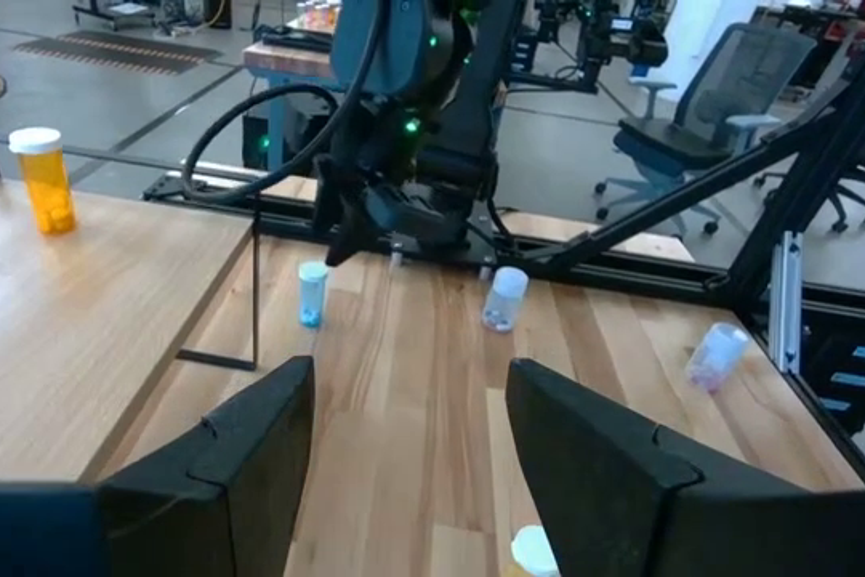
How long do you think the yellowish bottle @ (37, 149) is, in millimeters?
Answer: 64 mm
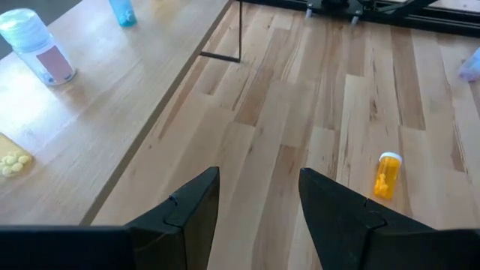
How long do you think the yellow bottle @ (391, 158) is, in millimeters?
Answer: 66 mm
